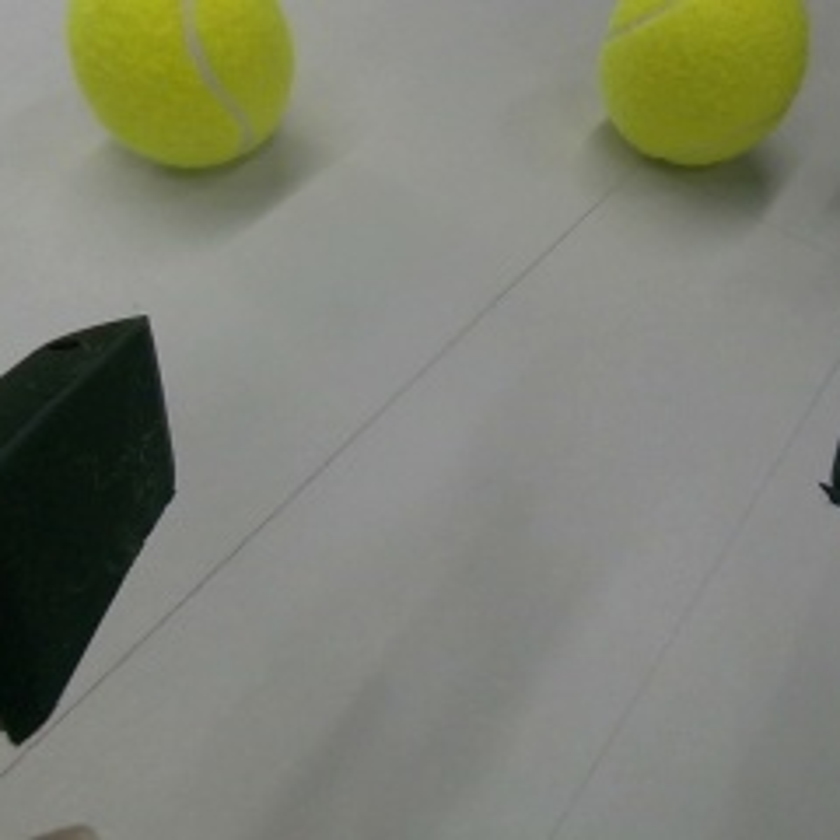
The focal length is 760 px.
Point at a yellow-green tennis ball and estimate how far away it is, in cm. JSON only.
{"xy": [183, 61], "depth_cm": 20.9}
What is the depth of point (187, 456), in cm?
19.1
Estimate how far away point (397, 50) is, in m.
0.306
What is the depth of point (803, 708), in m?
0.166
